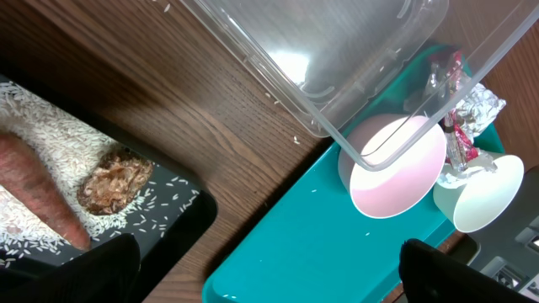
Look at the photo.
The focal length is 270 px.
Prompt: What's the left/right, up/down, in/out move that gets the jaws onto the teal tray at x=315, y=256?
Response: right: 61 mm, down: 218 mm and forward: 201 mm

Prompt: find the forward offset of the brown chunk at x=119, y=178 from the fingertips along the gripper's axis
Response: 115 mm

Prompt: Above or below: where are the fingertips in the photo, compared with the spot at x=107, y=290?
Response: above

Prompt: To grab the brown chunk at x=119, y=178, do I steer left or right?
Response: left

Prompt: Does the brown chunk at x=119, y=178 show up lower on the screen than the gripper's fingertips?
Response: no

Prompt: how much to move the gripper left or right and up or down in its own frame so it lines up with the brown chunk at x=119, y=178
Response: left: 120 mm and down: 42 mm

